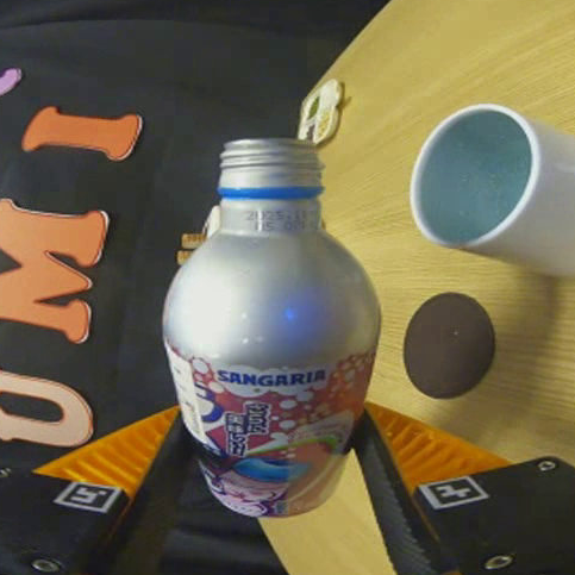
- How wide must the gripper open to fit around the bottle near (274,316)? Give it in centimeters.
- 5.7 cm.
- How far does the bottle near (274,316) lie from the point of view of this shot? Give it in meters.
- 0.090 m.
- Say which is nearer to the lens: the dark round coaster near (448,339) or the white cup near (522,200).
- The white cup.
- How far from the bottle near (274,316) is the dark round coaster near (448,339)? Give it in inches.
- 7.2 in.
